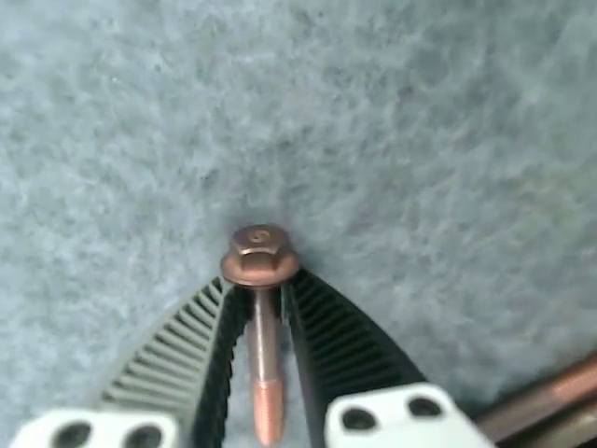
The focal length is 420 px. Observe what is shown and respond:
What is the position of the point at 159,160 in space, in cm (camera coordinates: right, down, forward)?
(-3.7, -1.8, 11.2)

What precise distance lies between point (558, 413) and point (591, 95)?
9.5cm

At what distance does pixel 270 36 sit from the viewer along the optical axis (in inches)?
4.05

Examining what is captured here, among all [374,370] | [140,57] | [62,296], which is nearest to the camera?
[374,370]

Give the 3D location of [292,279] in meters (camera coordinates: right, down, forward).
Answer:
(-0.001, 0.014, 0.110)

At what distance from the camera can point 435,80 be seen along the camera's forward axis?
0.106 metres

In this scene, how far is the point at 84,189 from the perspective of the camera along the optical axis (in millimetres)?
115

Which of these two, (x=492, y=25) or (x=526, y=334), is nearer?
(x=492, y=25)

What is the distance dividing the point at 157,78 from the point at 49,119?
0.030 m

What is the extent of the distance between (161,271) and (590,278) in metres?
0.126

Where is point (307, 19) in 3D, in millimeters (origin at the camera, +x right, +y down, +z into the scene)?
(2, -50, 102)

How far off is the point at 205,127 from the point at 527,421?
129 millimetres

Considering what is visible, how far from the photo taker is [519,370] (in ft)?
0.439

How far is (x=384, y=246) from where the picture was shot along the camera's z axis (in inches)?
4.73

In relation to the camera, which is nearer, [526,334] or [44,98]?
[44,98]

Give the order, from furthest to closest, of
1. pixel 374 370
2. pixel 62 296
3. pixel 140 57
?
pixel 62 296
pixel 140 57
pixel 374 370

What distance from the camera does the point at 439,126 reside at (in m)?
0.110

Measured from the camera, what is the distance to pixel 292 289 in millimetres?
108

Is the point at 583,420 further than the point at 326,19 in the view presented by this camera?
Yes

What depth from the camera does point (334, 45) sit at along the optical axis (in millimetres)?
103

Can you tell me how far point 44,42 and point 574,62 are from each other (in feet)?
0.431

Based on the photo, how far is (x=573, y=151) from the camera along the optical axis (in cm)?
11.2

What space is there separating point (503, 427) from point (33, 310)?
149 millimetres
